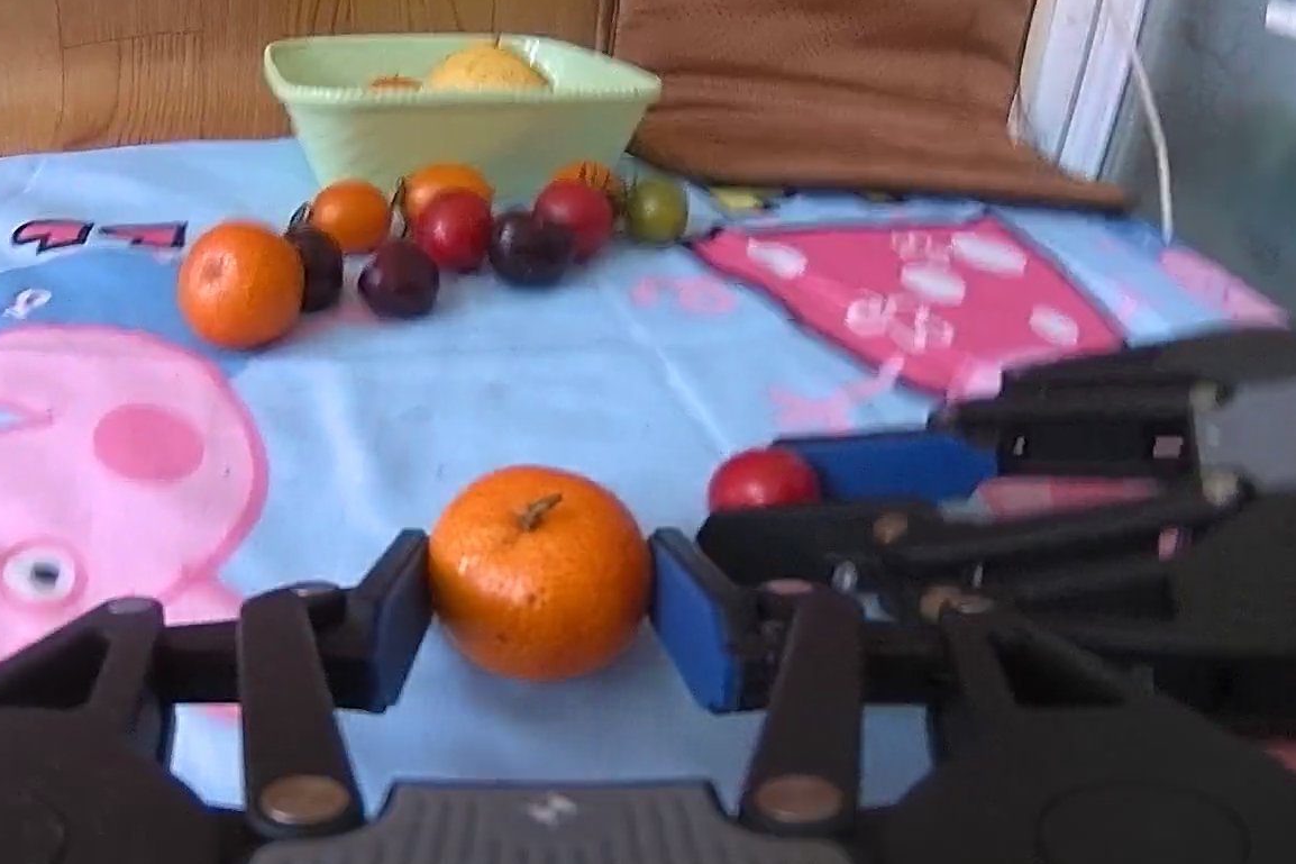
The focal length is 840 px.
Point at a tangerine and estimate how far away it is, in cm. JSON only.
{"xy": [539, 572], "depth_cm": 13.1}
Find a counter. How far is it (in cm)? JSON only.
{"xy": [419, 392], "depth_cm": 23.1}
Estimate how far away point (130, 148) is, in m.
0.390
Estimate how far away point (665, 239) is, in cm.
32.7
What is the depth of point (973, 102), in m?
0.583
